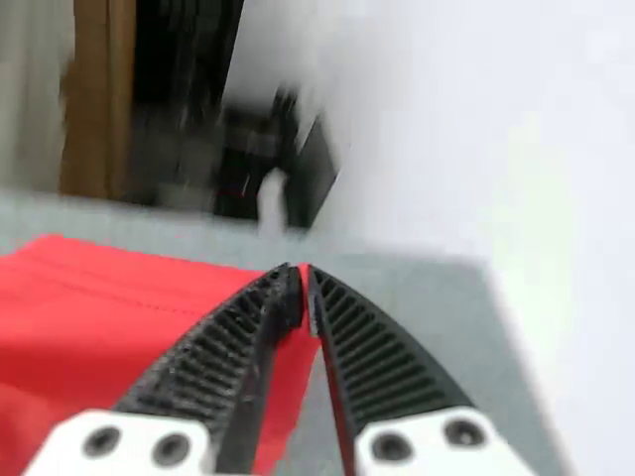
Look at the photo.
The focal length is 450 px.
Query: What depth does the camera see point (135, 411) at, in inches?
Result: roughly 3.3 inches
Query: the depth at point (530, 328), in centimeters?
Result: roughly 59.8 centimeters
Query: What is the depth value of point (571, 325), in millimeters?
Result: roughly 541 millimeters
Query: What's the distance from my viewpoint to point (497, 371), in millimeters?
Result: roughly 558 millimeters
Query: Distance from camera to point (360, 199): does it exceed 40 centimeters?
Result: yep
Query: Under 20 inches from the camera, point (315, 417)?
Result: yep
